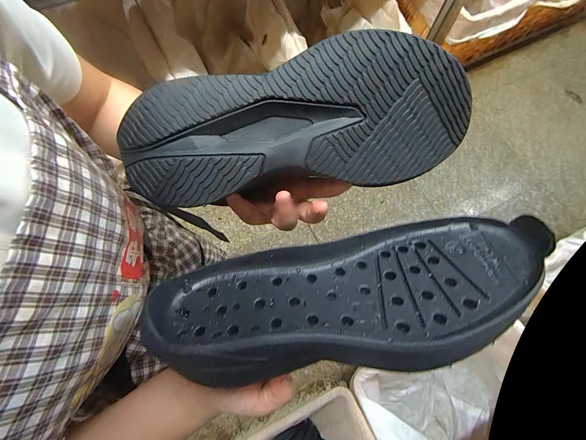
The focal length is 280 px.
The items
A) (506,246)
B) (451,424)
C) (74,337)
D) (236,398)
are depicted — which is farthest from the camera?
(451,424)

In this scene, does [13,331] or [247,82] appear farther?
[247,82]

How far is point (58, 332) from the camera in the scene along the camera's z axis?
17.1cm

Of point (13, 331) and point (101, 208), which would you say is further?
point (101, 208)

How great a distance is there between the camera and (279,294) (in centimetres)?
21.6

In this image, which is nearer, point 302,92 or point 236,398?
point 302,92

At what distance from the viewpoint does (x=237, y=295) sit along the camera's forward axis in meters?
0.218

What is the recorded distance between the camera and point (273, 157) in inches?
8.42

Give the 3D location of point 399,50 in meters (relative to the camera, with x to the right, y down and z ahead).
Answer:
(0.075, -0.119, 0.197)

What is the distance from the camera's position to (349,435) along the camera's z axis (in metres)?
0.694

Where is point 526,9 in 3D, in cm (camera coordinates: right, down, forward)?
(109.6, -98.7, 131.9)

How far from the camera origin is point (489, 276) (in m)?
0.205

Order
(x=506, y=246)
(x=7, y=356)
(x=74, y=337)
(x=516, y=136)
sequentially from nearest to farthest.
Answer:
1. (x=7, y=356)
2. (x=74, y=337)
3. (x=506, y=246)
4. (x=516, y=136)

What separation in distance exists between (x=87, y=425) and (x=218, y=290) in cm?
18.2

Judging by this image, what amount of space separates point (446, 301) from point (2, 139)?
284 mm

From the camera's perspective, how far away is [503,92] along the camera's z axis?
1.754 m

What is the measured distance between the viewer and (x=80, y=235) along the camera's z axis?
18.0 cm

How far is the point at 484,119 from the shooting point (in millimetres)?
1670

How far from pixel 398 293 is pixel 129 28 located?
138.7 cm

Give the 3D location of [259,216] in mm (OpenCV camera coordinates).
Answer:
(-33, -3, 278)

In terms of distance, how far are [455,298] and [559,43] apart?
2.726 m

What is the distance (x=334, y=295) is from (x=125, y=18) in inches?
53.56

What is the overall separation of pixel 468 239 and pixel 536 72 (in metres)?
2.332
